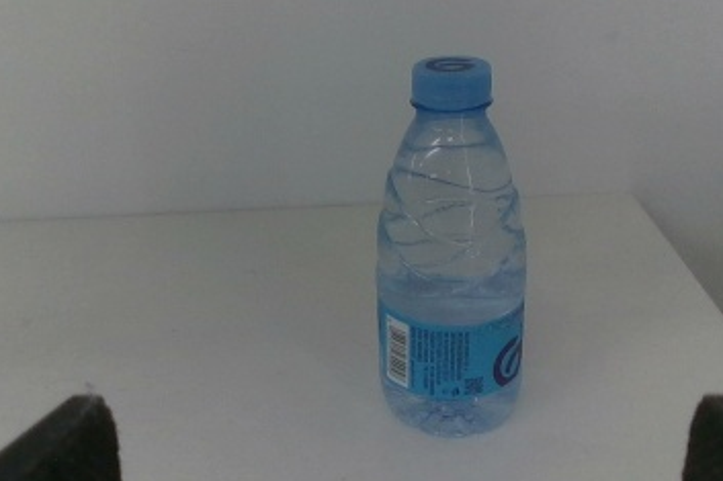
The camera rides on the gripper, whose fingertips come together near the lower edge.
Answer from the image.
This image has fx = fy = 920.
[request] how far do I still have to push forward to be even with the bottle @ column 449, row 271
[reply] approx. 10 in
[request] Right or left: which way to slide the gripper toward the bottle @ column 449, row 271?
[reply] right
